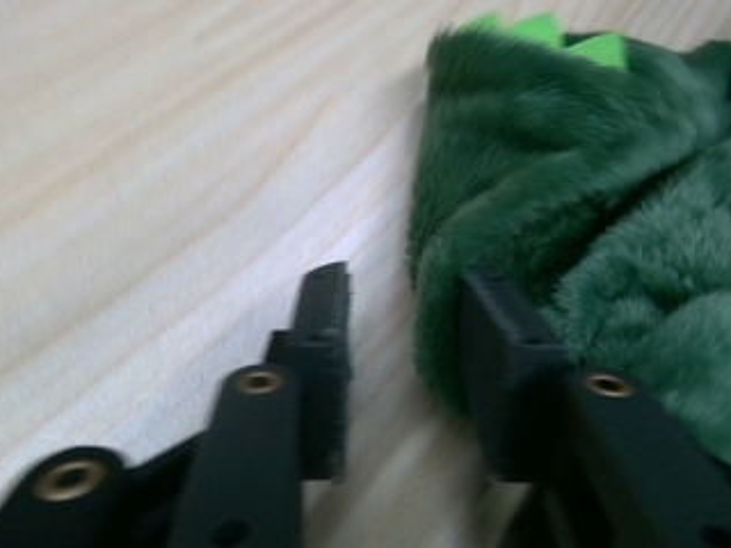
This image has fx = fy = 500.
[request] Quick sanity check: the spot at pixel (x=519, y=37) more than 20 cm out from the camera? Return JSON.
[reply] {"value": false}
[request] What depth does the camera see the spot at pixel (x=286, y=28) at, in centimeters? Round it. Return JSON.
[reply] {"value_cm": 17}
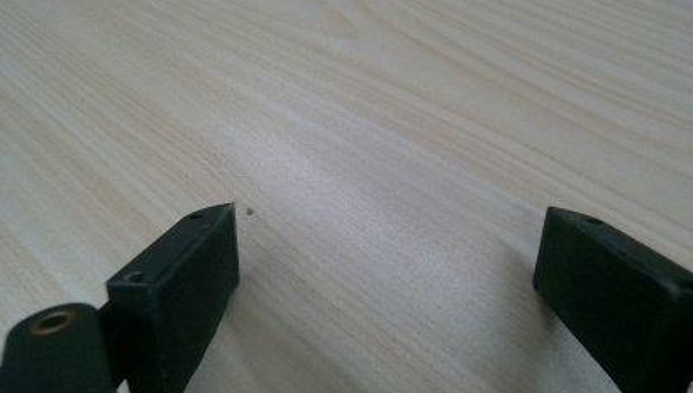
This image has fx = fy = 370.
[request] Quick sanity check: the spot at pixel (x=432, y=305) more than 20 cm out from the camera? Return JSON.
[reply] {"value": false}
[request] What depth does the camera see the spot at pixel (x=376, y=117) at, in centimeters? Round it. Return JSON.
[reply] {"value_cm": 13}
